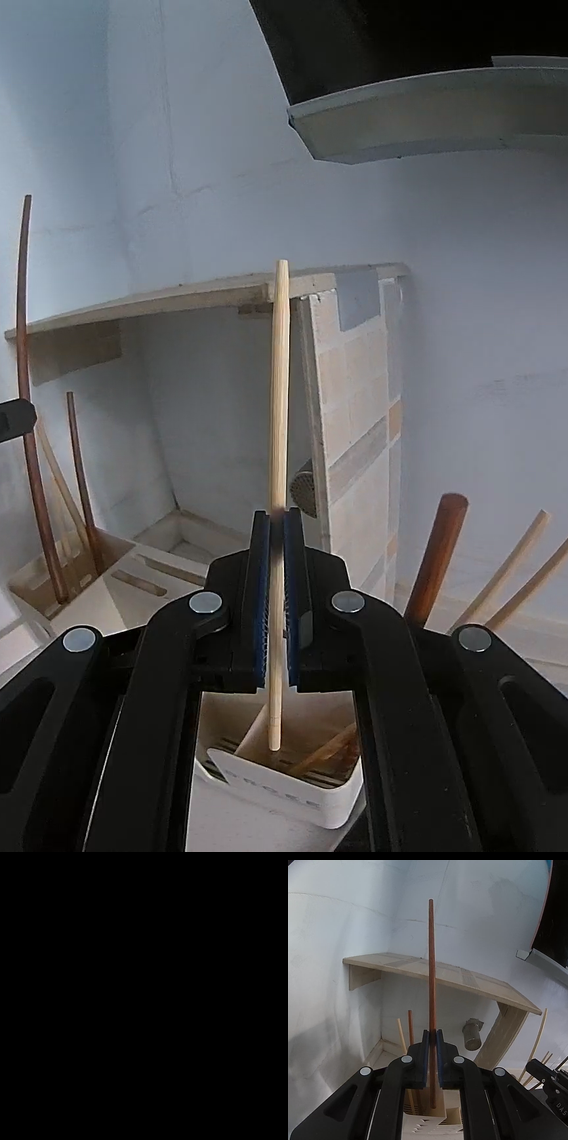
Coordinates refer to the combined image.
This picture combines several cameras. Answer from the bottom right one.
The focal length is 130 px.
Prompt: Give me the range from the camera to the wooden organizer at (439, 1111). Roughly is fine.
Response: 13 cm

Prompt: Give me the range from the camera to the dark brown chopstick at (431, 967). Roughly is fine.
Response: 12 cm

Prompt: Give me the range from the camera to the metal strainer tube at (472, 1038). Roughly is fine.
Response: 27 cm

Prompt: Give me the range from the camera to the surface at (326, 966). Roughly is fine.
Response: 14 cm

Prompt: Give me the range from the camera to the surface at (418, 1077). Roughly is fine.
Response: 7 cm

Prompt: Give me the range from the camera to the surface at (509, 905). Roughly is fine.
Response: 20 cm

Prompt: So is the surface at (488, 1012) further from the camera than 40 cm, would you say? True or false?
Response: false

